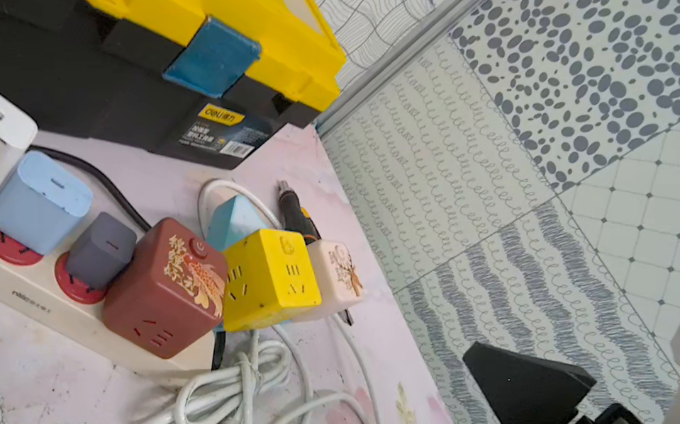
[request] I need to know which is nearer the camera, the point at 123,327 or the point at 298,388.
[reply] point at 123,327
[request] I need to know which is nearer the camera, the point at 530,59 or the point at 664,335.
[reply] point at 664,335
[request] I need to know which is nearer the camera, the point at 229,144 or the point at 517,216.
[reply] point at 229,144
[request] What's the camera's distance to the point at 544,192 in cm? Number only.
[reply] 76.9
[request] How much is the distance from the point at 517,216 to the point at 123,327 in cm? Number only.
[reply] 64.6
